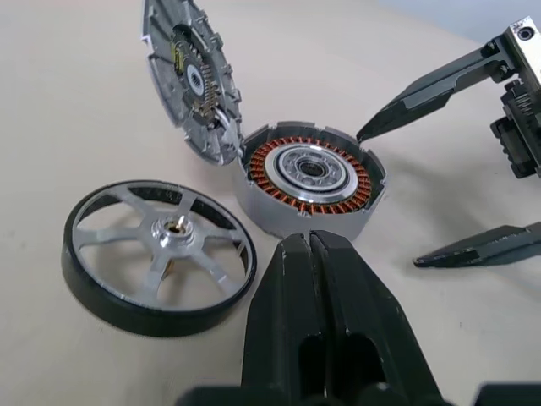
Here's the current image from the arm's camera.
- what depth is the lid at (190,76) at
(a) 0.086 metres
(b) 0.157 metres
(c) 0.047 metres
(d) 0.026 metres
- b
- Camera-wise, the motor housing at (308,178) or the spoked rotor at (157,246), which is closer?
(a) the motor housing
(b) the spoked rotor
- b
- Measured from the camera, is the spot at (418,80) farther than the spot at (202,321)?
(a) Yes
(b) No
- a
